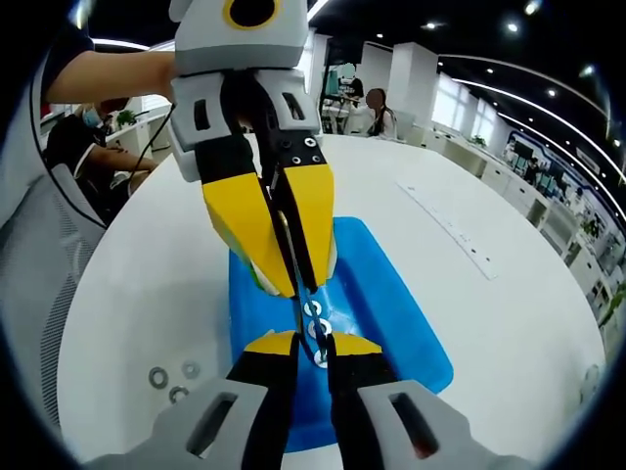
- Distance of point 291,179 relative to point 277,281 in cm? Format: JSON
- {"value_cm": 3.9}
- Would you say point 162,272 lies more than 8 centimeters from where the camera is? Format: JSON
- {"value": true}
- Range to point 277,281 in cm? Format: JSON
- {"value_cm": 6.8}
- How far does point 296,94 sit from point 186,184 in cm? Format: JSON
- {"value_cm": 33.6}
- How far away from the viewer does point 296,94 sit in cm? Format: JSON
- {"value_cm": 9.5}
